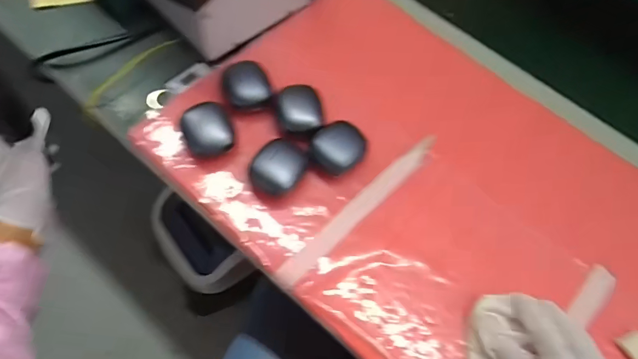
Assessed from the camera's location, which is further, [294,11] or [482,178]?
[294,11]

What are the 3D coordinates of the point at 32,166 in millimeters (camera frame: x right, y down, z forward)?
(-292, -14, 406)

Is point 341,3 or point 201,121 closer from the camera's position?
point 201,121

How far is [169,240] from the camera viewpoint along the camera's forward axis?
0.78 metres

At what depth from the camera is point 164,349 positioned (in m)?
1.01

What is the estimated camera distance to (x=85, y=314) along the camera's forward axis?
0.93 m

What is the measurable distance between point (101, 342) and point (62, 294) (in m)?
0.15

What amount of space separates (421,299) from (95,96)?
38.0cm

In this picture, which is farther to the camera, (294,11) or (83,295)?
(83,295)

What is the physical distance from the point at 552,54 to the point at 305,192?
0.53m

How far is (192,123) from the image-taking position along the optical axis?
1.256ft

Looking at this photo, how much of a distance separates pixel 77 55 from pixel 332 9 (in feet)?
0.99

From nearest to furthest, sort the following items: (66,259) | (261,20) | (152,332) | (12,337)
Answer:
(12,337) → (261,20) → (66,259) → (152,332)

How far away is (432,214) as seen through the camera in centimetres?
39.4

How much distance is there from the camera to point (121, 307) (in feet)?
3.21

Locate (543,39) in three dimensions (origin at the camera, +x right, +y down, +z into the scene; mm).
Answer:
(379, -235, 671)

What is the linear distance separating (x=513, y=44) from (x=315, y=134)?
0.52 meters

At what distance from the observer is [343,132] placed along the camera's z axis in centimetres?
38.7

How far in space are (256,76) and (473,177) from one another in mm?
247

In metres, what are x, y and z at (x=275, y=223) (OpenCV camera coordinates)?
(-0.041, 0.041, 0.377)

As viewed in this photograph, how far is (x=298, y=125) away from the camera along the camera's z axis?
388 millimetres

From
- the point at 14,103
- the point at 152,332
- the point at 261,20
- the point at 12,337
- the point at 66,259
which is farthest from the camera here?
the point at 152,332

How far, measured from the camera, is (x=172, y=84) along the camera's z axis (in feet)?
1.41
